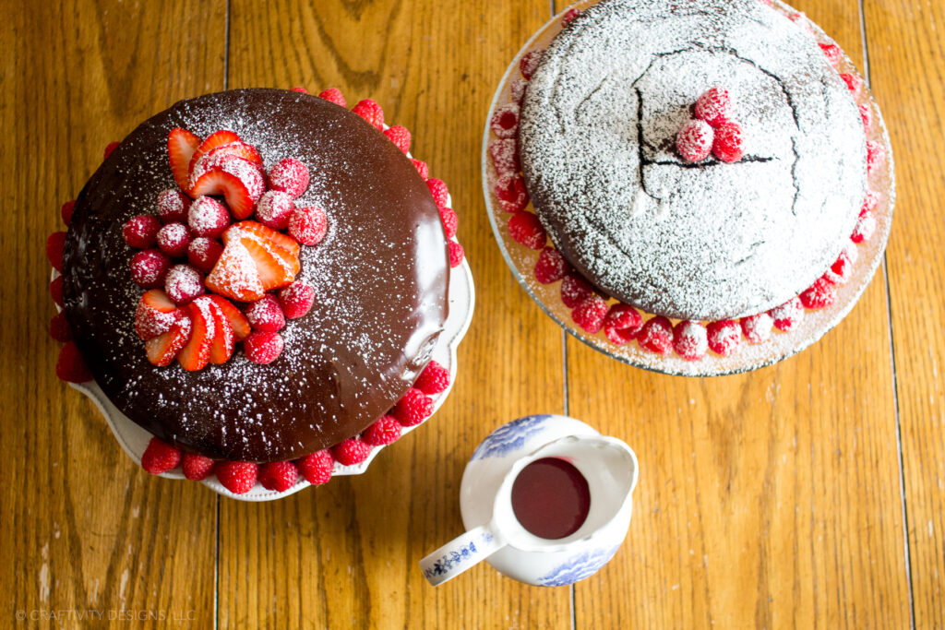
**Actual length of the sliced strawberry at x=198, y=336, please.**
From one end to the other, the sliced strawberry at x=198, y=336 is roughly 0.039 m.

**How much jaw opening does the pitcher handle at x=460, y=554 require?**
A gripper closing on the pitcher handle at x=460, y=554 needs an opening of about 0.017 m.

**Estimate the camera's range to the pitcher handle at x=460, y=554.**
The z-distance from the camera to the pitcher handle at x=460, y=554 is 0.506 m.

